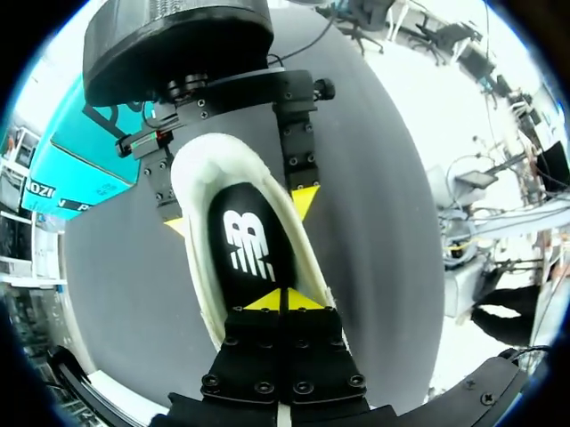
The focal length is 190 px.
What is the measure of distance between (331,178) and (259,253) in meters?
0.109

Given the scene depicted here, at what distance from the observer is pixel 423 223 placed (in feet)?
0.585

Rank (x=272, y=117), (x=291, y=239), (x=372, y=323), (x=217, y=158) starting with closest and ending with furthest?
(x=217, y=158) → (x=291, y=239) → (x=372, y=323) → (x=272, y=117)

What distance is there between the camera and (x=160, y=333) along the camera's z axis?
165 millimetres

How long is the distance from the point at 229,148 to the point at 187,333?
0.676ft

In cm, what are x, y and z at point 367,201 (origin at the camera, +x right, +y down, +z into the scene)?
(8.5, -1.8, 18.5)

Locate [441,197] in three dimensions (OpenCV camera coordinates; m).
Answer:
(0.735, -0.104, 0.667)

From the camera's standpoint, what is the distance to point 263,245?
0.139 metres

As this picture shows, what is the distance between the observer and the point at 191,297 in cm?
17.3

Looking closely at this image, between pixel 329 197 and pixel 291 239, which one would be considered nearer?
pixel 291 239

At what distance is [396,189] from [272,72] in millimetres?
177

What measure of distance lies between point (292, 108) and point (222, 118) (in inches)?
6.30

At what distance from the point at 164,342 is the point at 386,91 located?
18.88 inches

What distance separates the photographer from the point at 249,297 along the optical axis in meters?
0.141

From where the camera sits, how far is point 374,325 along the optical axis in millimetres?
162

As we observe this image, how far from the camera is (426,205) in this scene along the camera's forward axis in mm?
182

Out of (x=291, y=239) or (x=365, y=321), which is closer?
(x=291, y=239)

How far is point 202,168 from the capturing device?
0.086m

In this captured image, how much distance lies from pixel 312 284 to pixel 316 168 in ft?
0.246

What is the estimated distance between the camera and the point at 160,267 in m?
0.179

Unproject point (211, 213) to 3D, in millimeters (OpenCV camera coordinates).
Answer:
(-62, -4, 148)

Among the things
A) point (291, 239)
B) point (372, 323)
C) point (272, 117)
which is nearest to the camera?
point (291, 239)
